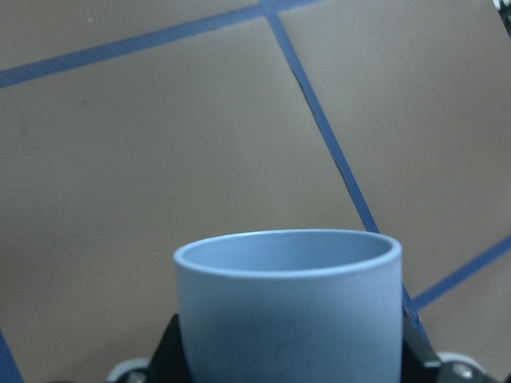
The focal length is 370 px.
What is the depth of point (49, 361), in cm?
19.3
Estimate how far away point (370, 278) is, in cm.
11.9
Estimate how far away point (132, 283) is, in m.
0.213
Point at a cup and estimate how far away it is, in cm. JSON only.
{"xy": [283, 306], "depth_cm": 10.1}
